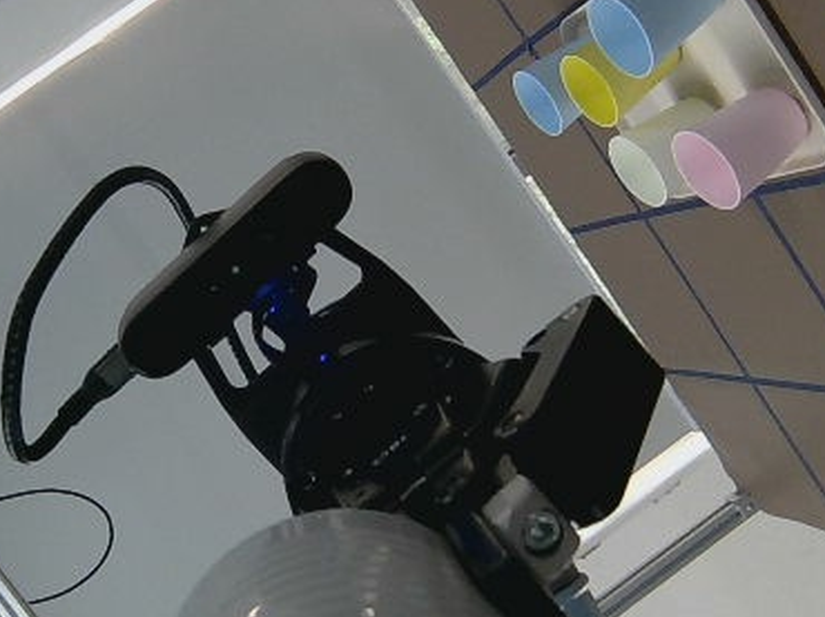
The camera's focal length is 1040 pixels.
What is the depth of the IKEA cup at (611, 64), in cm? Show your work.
True size ≈ 6.6 cm
Opposite edges: (590, 42), (641, 95)
Size in pixels = √((641 − 590)² + (95 − 42)²) = 74 px
Depth = focal length × true size ÷ size in pixels = 1040 × 6.6 ÷ 74 = 92.8 cm
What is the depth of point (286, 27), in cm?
231.4
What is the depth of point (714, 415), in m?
1.377
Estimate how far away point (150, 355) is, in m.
0.321
